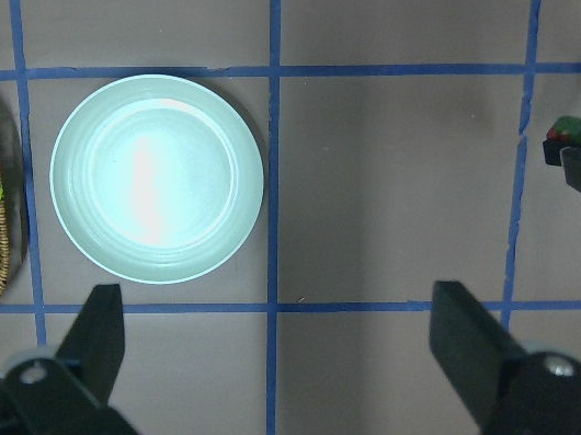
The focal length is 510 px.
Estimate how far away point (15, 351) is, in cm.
53.7
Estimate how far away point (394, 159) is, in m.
0.497
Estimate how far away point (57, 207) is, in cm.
48.1
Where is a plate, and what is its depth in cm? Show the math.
Pixel: (158, 172)
Edges: (60, 131), (252, 227)
Apparent span = √((252 − 60)² + (227 − 131)²) = 215 px
Real span ≈ 19.9 cm
Distance from the camera = focal length × real span / apparent span = 510 × 19.9 / 215 = 47.2 cm
